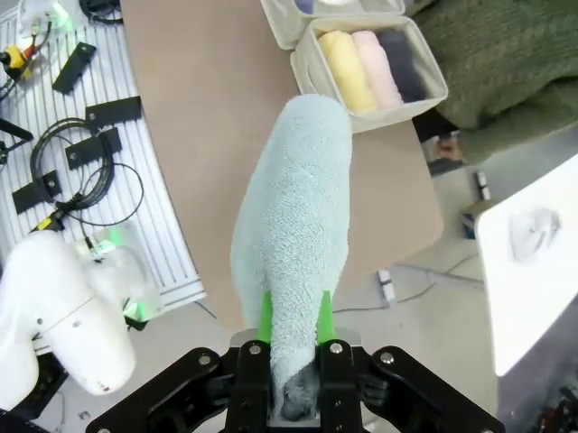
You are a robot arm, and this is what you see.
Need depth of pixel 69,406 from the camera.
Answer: 130 centimetres
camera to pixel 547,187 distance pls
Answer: 95 centimetres
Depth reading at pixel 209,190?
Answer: 63 centimetres
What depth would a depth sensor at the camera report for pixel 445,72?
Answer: 70 centimetres
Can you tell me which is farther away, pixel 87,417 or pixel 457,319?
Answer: pixel 457,319
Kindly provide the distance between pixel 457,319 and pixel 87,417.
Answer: 236 centimetres
